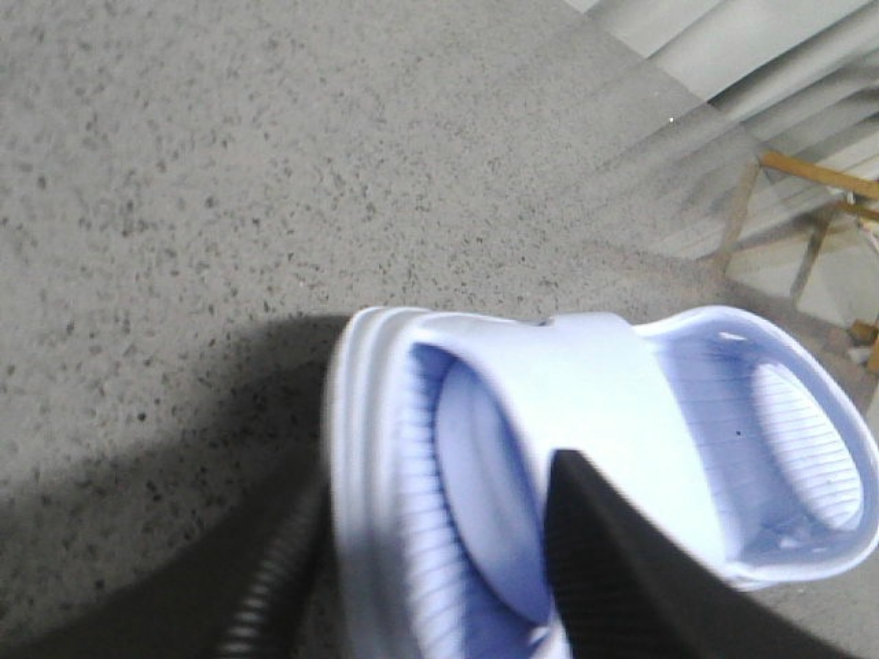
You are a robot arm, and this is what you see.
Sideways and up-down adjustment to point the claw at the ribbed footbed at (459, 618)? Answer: right 0.4cm, then down 3.9cm
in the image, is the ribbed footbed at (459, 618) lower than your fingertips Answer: yes
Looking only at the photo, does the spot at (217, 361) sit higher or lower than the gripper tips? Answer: higher
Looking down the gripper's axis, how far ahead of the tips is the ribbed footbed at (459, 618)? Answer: 1.2cm
